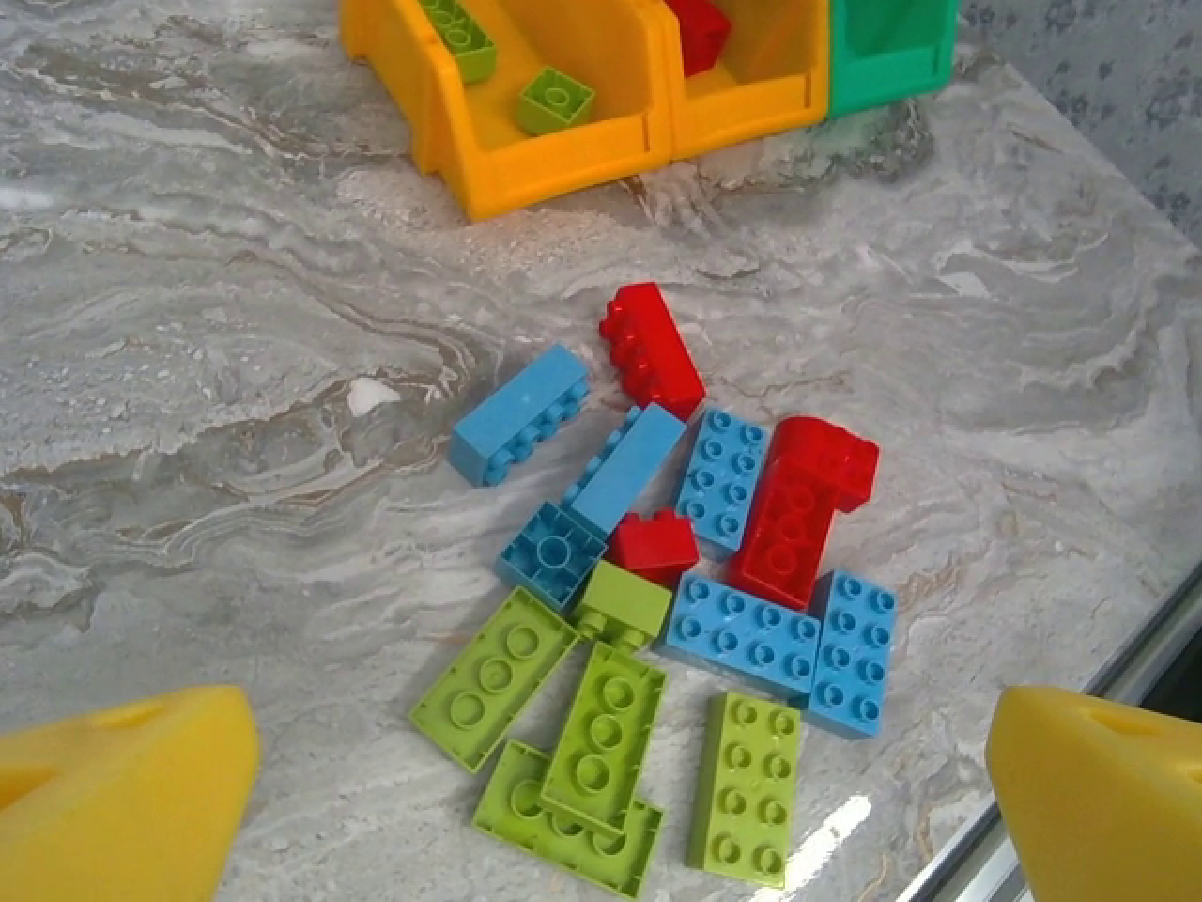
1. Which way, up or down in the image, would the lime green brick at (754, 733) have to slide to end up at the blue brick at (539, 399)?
up
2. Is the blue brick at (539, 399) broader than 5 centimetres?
No
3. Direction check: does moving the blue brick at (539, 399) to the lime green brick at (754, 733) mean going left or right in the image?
right
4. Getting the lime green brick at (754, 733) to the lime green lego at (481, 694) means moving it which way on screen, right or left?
left
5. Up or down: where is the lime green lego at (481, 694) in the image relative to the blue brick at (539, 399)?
down
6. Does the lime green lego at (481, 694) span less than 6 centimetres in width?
Yes
